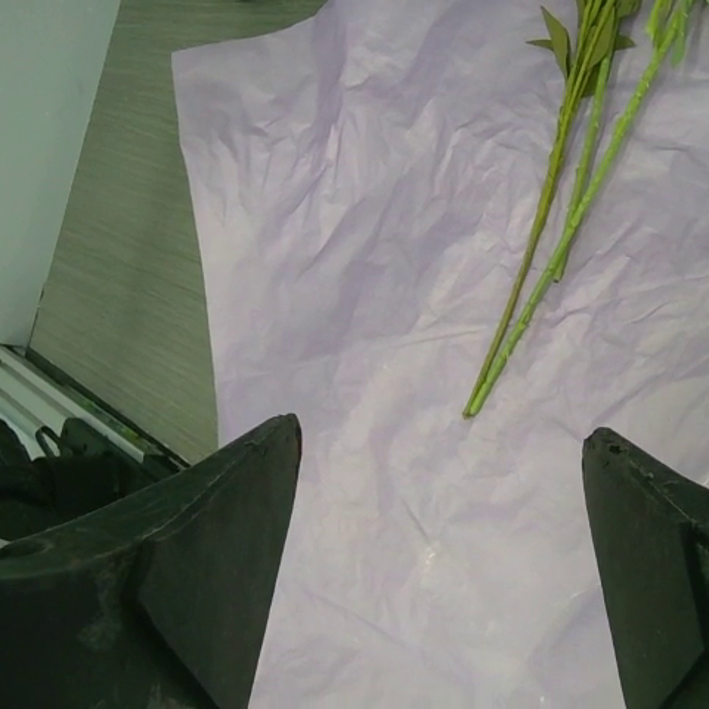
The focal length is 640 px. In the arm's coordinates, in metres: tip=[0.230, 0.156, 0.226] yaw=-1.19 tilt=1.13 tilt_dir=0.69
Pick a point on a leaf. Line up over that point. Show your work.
Leaf: at (559, 33)
Going straight down, the gripper lands at: (671, 443)
Offset right in the image ≈ -0.049 m
Offset up in the image ≈ 0.238 m
Image right, in the arm's axes = (cos(yaw), sin(yaw)) = (cos(-1.19), sin(-1.19)) = (0.372, -0.928)
Image up, in the arm's axes = (-sin(yaw), cos(yaw)) = (0.928, 0.372)
Move = offset right · image right + offset up · image up = -0.049 · (0.372, -0.928) + 0.238 · (0.928, 0.372) = (0.203, 0.134) m
Goal = tip + move = (0.230, 0.156) + (0.203, 0.134) = (0.433, 0.290) m
Distance to move = √(0.203² + 0.134²) = 0.243 m
Lined up before moving (within 0.02 m)? 0.243 ≥ 0.02, so no
